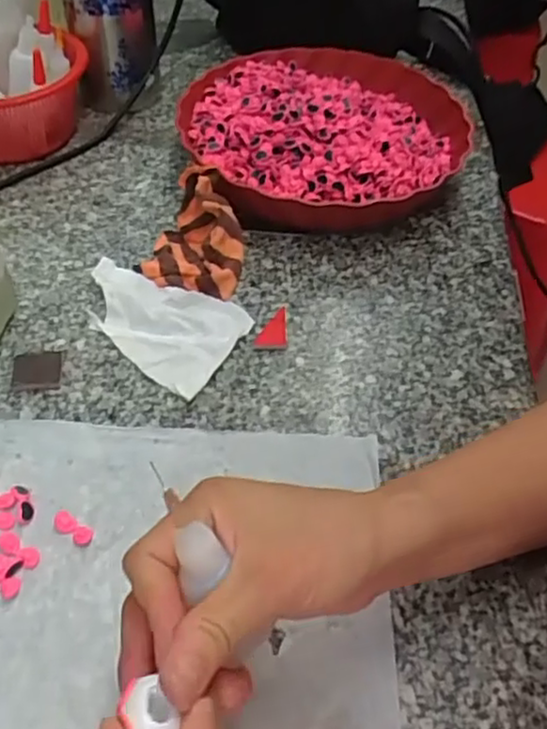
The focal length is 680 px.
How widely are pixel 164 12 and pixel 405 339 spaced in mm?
546

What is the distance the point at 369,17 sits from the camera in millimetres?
666

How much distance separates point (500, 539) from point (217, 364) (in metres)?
0.209

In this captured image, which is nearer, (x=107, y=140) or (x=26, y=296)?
(x=26, y=296)

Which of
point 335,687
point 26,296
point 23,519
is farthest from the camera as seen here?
point 26,296

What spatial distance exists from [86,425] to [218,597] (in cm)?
19.5

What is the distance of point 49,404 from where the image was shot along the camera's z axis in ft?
1.410

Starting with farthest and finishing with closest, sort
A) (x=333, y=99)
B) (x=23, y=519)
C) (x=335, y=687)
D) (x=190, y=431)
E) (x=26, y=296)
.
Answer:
(x=333, y=99)
(x=26, y=296)
(x=190, y=431)
(x=23, y=519)
(x=335, y=687)

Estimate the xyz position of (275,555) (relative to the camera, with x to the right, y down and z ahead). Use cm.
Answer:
(0.1, 7.1, 25.9)

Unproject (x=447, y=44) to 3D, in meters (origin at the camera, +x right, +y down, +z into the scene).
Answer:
(0.170, -0.313, 0.655)

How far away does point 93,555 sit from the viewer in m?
0.366

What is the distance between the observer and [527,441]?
0.345 meters

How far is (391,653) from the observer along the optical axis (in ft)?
1.115

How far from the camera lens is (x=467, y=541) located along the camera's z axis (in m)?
0.310

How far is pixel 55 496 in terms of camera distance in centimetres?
38.4

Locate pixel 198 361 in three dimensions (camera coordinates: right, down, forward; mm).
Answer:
(-49, -2, 451)

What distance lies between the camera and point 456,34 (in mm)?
657

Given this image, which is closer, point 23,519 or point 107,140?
point 23,519

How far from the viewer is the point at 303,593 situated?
0.256 metres

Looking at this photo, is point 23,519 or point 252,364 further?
point 252,364

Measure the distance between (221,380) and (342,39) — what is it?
0.418 m

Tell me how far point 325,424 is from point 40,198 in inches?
12.51

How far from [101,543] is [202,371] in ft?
0.416
